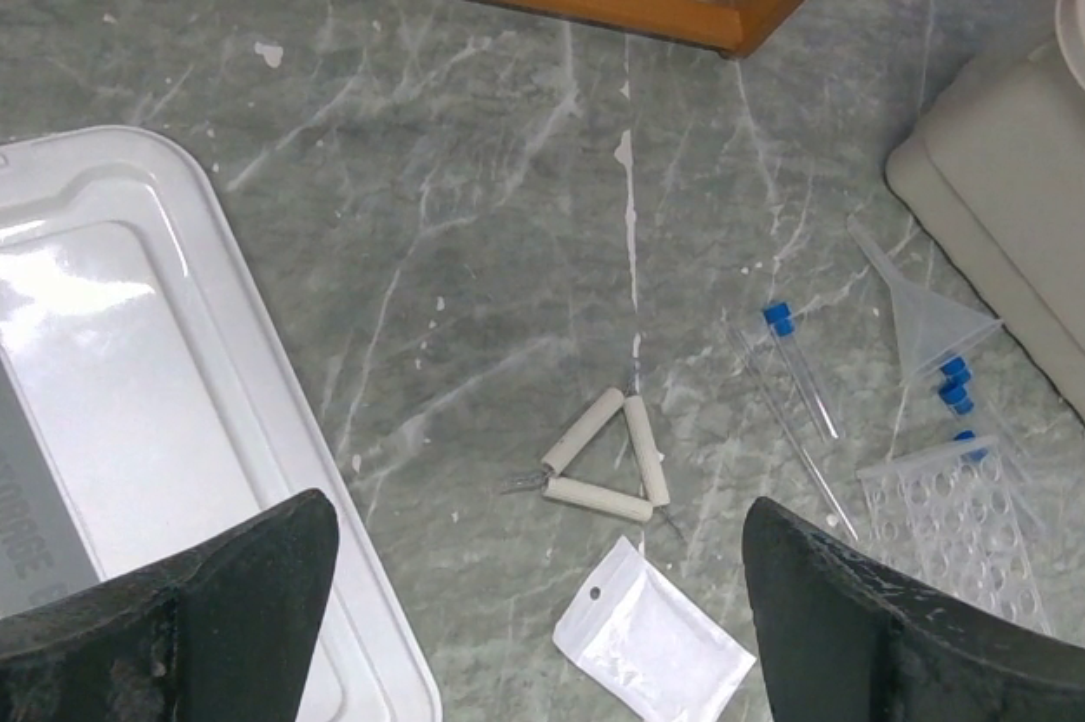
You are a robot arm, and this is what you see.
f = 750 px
Q: If a hook dragged the white storage lid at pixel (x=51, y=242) horizontally until it reached the nearer side edge of the picture, would it move left or right?
A: Left
Q: If some code reports x(the white packet at pixel (x=637, y=637)) < x(the white storage lid) for this photo, which way across the image, right or left, does its x-axis run?
A: Left
